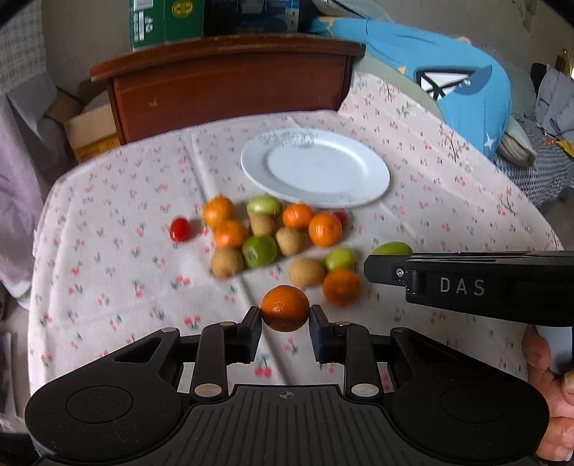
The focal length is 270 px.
estimated width of the green fruit @ <260, 250> (inches): 1.2
camera range to the cherry-print cloth @ <112, 280> (inches): 8.6
closer: the green fruit @ <260, 250> or the small orange fruit @ <283, 306>: small orange fruit
viewer distance to the white plate @ <314, 167> (inches): 14.1
